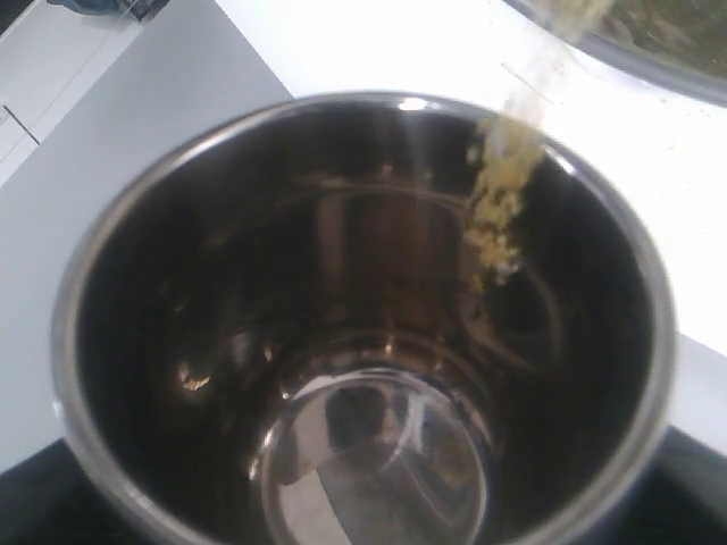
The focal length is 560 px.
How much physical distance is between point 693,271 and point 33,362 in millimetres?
848

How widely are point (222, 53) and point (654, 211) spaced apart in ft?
3.24

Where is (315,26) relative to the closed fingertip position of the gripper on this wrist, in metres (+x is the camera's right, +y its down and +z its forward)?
(-0.038, -0.201, 0.312)

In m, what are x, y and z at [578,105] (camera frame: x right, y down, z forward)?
(0.109, -0.071, 0.283)

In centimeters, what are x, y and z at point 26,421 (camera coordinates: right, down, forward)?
(-46.3, 24.1, 78.0)

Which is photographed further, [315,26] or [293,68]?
[293,68]

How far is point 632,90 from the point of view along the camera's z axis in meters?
0.25

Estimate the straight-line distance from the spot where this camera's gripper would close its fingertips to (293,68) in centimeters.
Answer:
49.9

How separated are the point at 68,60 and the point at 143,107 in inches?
56.13

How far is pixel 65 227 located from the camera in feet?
3.16

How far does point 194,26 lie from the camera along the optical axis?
1230 mm

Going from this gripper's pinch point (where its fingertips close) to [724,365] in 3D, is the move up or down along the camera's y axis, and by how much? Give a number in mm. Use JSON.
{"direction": "down", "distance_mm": 62}

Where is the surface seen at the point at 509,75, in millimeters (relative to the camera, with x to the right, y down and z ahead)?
(80, -93, 305)

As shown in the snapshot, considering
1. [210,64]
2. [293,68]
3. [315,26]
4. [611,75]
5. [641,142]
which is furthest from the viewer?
[210,64]

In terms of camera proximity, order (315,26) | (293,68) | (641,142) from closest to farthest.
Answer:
(641,142) → (315,26) → (293,68)

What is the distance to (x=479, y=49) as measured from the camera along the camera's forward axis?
304 mm

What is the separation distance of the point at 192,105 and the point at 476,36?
0.87 m

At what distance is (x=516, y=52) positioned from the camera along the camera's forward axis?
0.28 metres

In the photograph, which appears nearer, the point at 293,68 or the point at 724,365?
the point at 724,365

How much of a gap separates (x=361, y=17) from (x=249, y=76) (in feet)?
2.39

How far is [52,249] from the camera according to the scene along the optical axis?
94.3cm

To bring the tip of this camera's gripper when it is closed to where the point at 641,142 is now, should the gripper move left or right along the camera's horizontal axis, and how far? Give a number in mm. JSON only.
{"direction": "right", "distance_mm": 134}

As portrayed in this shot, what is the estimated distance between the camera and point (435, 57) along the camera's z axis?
0.35 metres

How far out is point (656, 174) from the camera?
0.29 meters

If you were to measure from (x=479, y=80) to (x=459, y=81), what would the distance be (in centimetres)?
2.1

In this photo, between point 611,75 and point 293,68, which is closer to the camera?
point 611,75

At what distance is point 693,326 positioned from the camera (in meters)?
0.44
